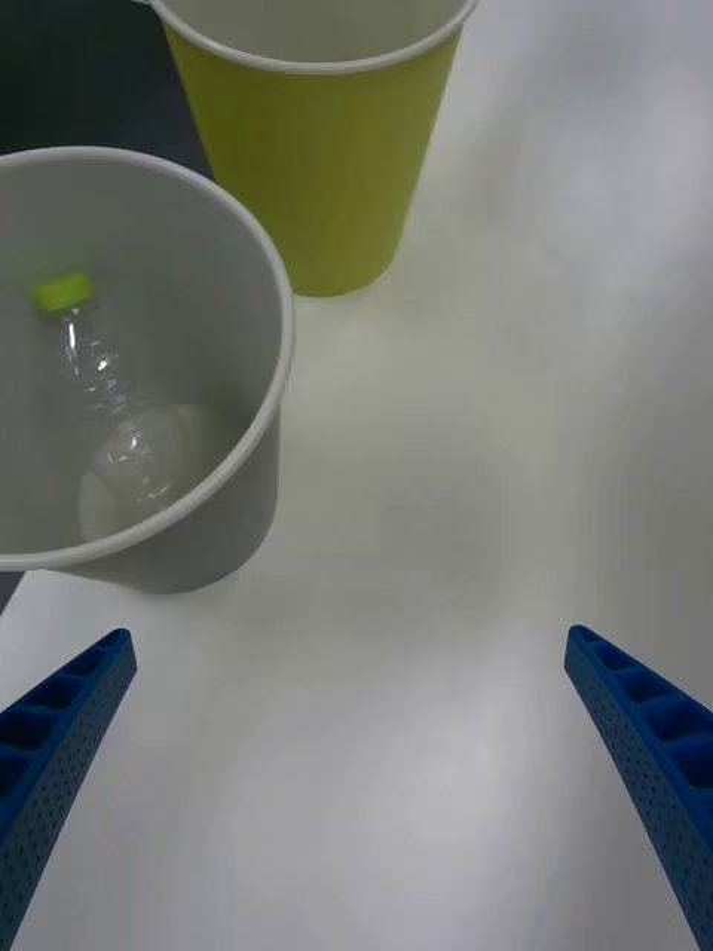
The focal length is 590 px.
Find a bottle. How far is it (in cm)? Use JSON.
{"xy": [132, 437], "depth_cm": 46.0}
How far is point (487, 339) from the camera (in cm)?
52.7
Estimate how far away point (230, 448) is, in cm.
47.2
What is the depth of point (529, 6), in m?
0.693
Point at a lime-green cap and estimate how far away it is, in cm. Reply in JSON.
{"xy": [75, 289], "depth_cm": 33.3}
